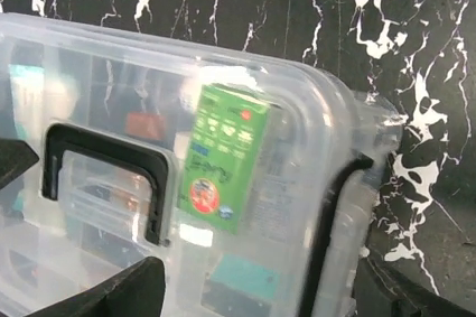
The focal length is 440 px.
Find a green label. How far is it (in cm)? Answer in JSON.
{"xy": [231, 121], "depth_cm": 17.1}
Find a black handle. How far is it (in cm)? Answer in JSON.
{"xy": [123, 155], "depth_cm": 20.0}
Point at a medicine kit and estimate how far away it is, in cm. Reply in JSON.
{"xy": [231, 166], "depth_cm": 17.6}
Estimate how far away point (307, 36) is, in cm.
28.2
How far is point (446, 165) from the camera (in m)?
0.26
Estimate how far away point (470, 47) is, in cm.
24.2
